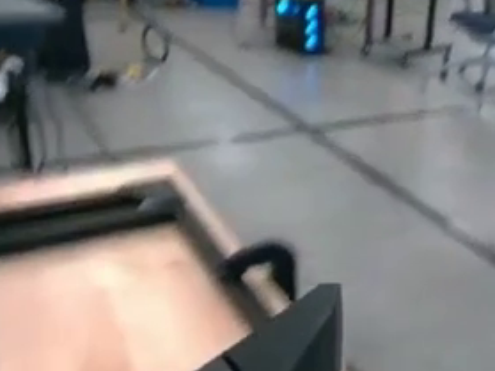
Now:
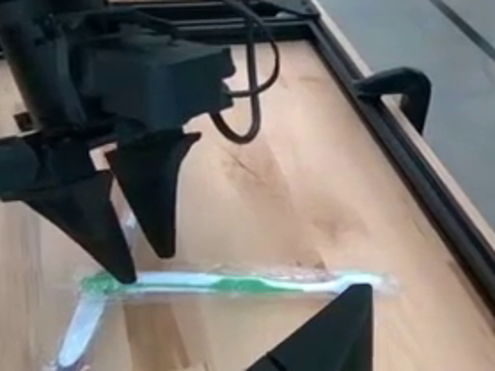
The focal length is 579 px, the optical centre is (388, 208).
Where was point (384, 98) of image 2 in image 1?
[246, 274]
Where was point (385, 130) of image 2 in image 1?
[252, 307]
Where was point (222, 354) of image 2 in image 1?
out of view
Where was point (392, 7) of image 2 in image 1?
[300, 164]
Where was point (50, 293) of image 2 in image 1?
out of view
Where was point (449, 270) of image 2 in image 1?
out of view
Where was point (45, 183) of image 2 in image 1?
out of view
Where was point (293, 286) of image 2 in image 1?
out of view
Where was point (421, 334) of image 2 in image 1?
out of view
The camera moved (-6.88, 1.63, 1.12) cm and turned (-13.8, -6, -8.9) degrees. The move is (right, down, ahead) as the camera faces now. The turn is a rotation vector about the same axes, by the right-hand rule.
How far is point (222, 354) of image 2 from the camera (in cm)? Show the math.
Same point in image 1: out of view, so can't triangulate
Depth by eye ~ 34.1 cm
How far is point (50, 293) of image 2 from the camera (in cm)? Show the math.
Same point in image 1: out of view, so can't triangulate
Depth by eye ~ 35.1 cm
